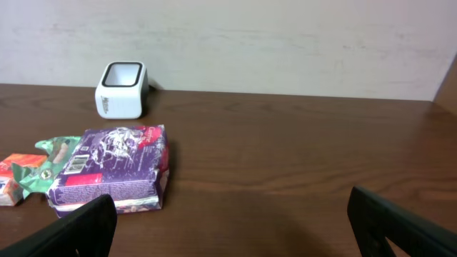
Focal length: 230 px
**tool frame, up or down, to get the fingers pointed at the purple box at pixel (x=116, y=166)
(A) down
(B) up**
(A) down

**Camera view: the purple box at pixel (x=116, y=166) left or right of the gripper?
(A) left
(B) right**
(A) left

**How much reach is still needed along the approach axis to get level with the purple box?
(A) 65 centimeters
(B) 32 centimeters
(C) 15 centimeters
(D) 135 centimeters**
(C) 15 centimeters

